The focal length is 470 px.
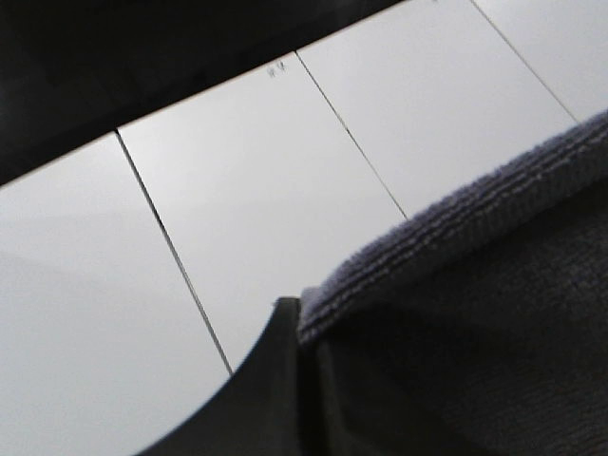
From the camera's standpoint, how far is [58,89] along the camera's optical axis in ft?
6.851

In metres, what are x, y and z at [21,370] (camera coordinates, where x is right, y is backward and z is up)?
(-0.445, -0.749, -0.259)

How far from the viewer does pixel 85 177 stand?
88.6cm

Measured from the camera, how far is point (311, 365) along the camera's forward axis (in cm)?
9.6

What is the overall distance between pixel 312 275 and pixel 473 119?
45.5 cm

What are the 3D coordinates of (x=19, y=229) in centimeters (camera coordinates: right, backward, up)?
(-50.4, -84.5, -3.9)

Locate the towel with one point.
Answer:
(475,304)

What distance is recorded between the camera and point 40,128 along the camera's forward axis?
2.048 meters

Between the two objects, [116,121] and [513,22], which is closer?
[513,22]

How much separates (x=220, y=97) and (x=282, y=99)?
0.127 m

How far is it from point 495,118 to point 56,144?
1.862m

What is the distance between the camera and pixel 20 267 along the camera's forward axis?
816mm

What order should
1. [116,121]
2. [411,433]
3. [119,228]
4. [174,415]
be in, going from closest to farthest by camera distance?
[411,433] → [174,415] → [119,228] → [116,121]

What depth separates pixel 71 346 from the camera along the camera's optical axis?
0.766 meters

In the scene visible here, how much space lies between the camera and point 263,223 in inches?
33.21

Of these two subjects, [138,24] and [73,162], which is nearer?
[73,162]

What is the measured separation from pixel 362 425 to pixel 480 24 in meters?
1.121

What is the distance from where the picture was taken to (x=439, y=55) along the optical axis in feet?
3.272
